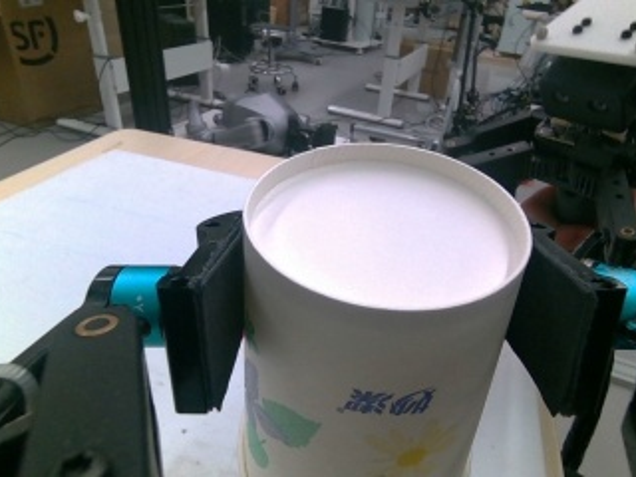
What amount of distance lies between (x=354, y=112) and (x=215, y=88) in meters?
1.008

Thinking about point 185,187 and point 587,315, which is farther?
point 185,187

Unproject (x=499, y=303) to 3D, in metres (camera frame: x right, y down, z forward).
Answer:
(0.033, 0.012, 0.078)

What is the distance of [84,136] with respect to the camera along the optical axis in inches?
84.69

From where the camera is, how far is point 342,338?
0.076 m

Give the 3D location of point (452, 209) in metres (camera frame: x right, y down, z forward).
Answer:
(0.031, -0.007, 0.097)

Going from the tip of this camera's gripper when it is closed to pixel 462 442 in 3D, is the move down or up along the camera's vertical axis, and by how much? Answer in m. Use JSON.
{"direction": "down", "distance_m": 0.038}

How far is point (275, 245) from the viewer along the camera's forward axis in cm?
8.7

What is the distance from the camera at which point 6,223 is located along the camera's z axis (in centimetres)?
40.4

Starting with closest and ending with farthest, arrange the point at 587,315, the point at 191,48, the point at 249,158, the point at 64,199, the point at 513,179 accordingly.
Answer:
the point at 587,315 < the point at 513,179 < the point at 64,199 < the point at 249,158 < the point at 191,48

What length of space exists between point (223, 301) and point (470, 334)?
0.154 ft

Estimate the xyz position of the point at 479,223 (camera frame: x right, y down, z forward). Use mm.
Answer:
(36, -3, 94)

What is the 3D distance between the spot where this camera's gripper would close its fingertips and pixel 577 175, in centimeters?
16.4

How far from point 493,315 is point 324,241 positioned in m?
0.035

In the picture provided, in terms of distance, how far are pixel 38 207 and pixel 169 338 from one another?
43.4cm

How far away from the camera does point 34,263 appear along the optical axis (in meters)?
0.360

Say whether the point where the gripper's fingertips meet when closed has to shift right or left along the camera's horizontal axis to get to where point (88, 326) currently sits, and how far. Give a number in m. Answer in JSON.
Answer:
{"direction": "left", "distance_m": 0.049}

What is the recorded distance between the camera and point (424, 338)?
7.5 centimetres

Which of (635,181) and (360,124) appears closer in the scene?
(635,181)

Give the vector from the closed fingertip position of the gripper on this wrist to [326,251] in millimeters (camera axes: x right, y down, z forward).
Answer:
(-11, -5, -27)

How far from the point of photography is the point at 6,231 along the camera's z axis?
0.394 m

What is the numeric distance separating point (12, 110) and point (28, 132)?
0.146 meters

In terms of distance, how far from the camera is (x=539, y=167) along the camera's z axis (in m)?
0.231

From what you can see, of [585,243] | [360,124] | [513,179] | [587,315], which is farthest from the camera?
[360,124]

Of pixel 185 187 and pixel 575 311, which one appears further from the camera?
pixel 185 187

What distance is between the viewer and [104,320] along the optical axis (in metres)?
0.070

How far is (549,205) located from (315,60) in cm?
410.1
